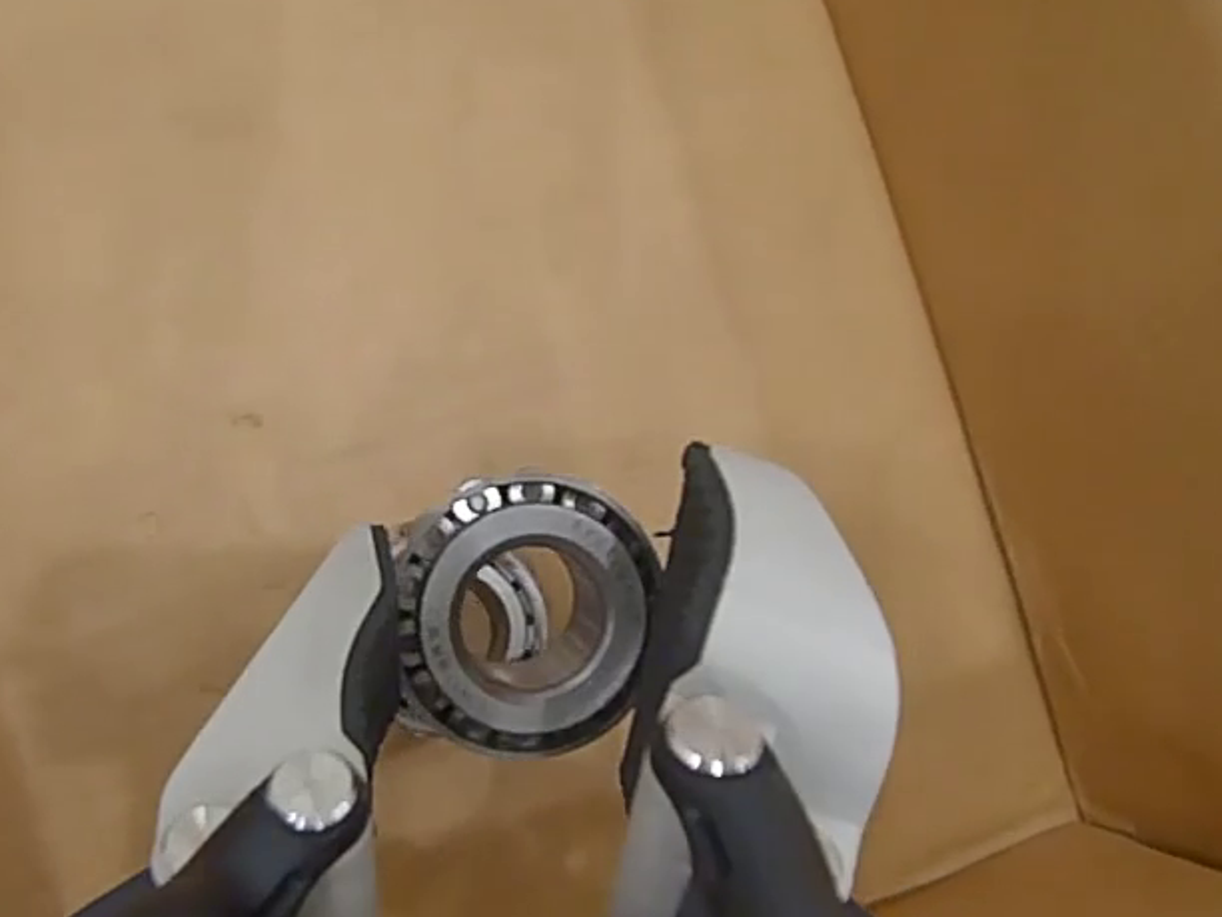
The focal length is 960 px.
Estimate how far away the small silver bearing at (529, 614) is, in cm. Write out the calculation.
Actual size ≈ 3.7 cm
Opposite edges: (529, 474), (529, 754)
Size in pixels = 754 - 474 = 280 px
Distance = focal length × actual size / size in pixels = 960 × 3.7 / 280 = 12.7 cm
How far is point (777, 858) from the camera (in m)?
0.077
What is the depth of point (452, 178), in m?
0.168
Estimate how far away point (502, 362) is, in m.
0.168
